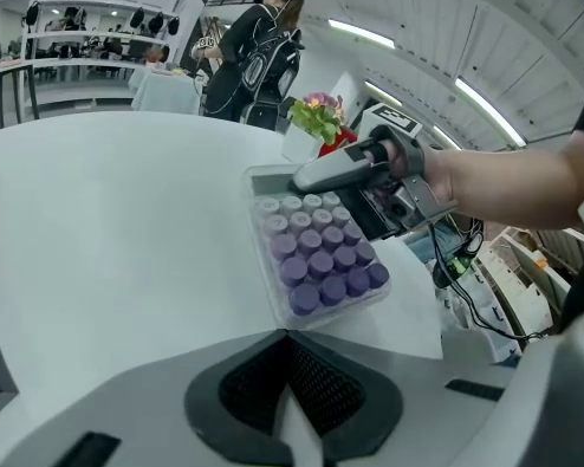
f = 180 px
Q1. How far does the camera sit from the spot at pixel 147,250? Give it in centimeters. Round it. Write numbers in words.
A1. Ten centimetres

Q2. The spot at pixel 302,161 vs the spot at pixel 422,177, which is nearer the lens?
A2. The spot at pixel 422,177

Q3. Please determine whether the spot at pixel 259,316 is closer to the camera than the spot at pixel 182,156. Return a boolean.
A3. True

Q4. is the point at 312,250 behind the spot at pixel 216,213 depth-wise
Return a boolean.
A4. False

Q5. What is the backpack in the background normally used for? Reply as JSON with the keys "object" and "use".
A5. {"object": "backpack", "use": "carrying things on a person's back"}

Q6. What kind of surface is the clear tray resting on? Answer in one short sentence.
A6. It is resting on a smooth white tabletop.

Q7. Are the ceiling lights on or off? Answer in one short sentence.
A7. The ceiling lights are on.

